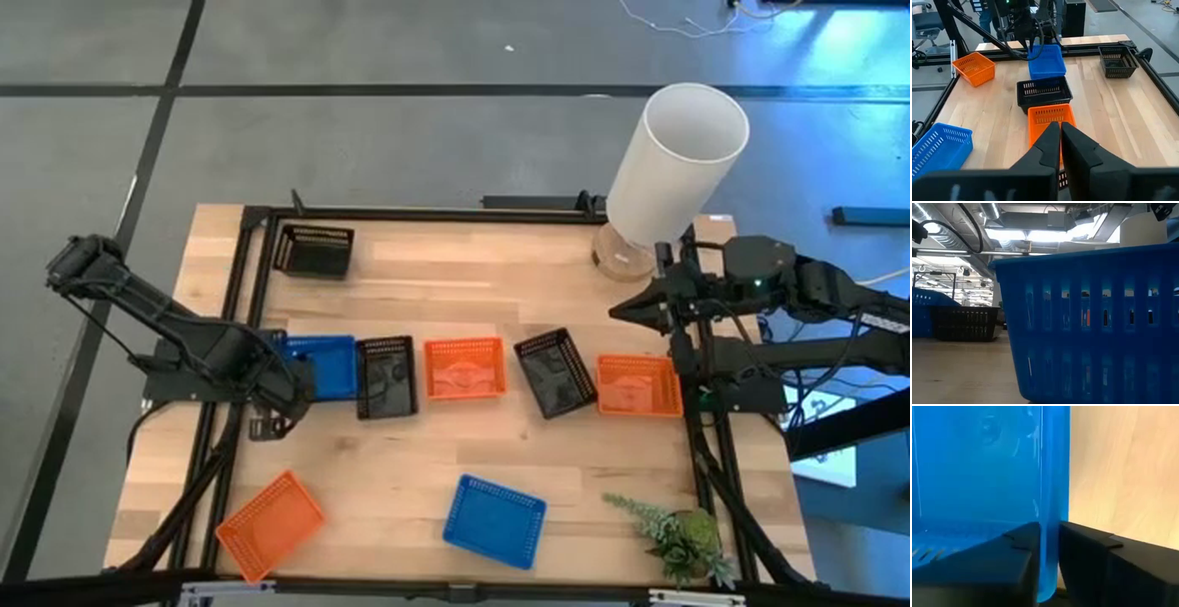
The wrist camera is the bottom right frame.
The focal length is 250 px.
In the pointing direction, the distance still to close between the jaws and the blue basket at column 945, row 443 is 3.9 inches.
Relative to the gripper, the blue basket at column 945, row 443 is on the left.
